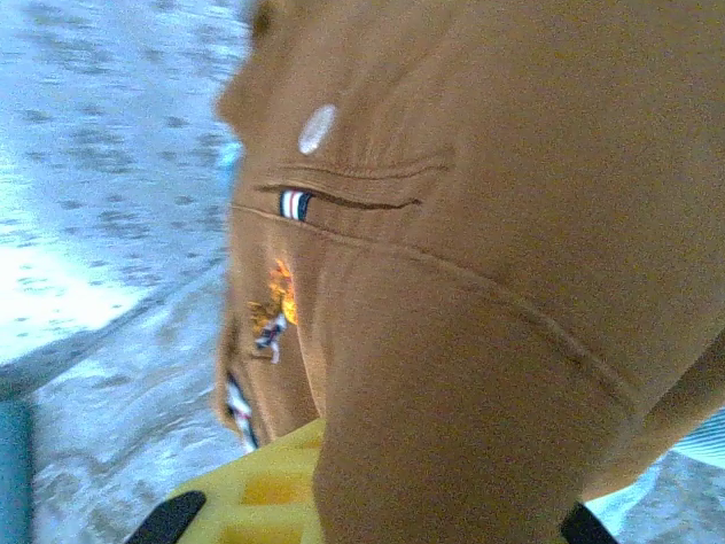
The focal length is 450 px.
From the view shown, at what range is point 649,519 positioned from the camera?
0.266 meters

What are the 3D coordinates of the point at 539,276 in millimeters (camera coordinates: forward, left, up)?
(66, -26, -1)

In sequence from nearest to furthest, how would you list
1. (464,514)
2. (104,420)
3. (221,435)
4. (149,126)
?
(464,514) → (149,126) → (221,435) → (104,420)

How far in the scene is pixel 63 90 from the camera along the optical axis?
0.928ft

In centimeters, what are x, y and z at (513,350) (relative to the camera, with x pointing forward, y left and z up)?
(6.3, -2.1, -1.1)

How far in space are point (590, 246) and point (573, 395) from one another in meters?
0.022

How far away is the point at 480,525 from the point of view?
5.7cm

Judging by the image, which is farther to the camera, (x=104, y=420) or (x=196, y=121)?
(x=104, y=420)

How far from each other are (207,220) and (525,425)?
1.365 feet

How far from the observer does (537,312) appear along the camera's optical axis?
6.4 cm

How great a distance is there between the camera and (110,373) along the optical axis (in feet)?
1.634

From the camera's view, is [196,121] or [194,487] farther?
[196,121]

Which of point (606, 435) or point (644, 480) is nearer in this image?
point (606, 435)

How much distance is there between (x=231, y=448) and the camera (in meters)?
0.405

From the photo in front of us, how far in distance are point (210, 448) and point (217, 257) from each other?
0.191 metres

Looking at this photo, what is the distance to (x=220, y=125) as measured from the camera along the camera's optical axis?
346 millimetres

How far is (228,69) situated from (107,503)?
0.433 metres

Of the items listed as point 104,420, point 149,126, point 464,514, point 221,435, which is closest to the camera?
point 464,514

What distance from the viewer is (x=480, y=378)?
63 millimetres

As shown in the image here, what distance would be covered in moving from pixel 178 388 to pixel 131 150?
0.238 m

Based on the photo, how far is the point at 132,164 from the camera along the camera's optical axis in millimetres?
348

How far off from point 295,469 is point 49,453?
0.580 meters

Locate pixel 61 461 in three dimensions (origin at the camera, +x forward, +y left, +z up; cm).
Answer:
(49.3, 33.4, -21.1)
